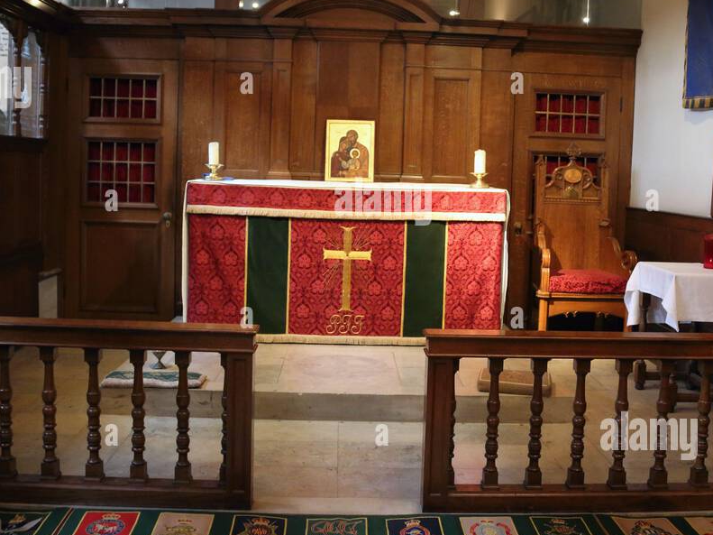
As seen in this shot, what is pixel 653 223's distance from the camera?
19.5 ft

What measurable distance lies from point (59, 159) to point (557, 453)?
15.5 feet

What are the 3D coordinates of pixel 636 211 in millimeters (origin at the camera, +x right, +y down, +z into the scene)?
(2346, -468, 6328)

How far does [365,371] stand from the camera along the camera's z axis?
471 centimetres

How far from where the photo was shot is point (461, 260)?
531cm

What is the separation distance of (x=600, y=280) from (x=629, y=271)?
0.39 m

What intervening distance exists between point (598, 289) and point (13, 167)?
434cm

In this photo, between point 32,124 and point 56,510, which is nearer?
point 56,510

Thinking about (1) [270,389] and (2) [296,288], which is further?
(2) [296,288]

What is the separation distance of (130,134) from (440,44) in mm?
2750

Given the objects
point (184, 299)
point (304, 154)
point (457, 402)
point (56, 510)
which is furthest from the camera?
point (304, 154)

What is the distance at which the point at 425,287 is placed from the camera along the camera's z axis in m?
5.31

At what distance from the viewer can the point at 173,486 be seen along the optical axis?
296 centimetres

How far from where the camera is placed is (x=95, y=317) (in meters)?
6.66

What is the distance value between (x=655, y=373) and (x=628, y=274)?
93cm

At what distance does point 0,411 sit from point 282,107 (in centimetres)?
397

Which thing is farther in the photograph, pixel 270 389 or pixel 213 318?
pixel 213 318

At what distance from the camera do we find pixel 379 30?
627 centimetres

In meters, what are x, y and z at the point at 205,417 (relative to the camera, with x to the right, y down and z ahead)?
(-0.82, 0.82, 4.25)

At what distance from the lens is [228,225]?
527 cm

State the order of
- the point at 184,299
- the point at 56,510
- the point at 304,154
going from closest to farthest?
the point at 56,510 → the point at 184,299 → the point at 304,154

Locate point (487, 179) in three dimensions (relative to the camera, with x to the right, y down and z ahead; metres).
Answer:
(1.13, -0.76, 6.55)

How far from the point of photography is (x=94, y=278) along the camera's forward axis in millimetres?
6683
